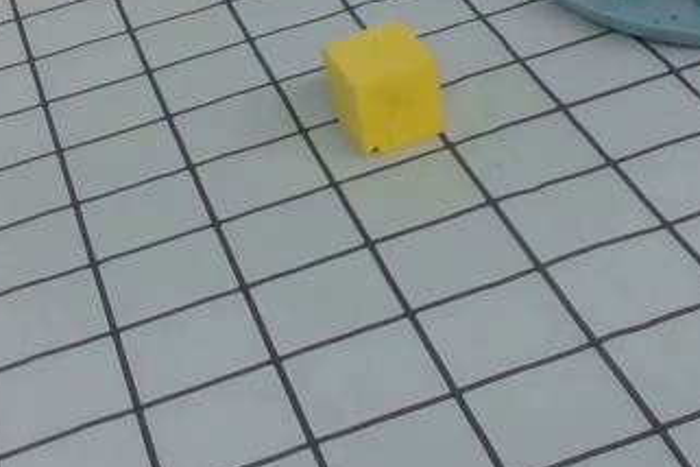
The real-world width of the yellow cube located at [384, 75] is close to 5 cm.
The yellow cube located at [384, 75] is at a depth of 52 cm.
